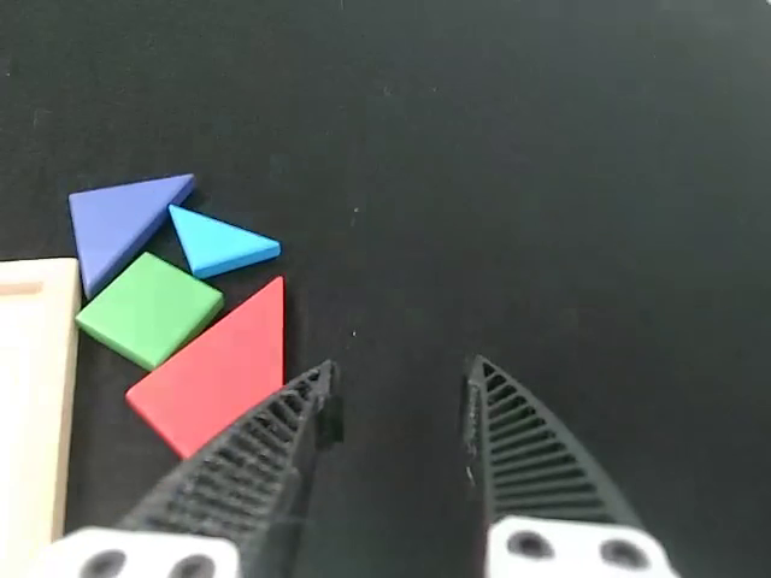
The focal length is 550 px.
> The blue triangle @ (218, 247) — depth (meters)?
0.209 m
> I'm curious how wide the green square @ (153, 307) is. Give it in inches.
1.4 in
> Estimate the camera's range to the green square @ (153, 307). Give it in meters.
0.192 m
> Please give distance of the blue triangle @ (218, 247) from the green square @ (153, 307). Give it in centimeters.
3.3 cm
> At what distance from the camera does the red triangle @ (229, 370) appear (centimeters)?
18.4 cm
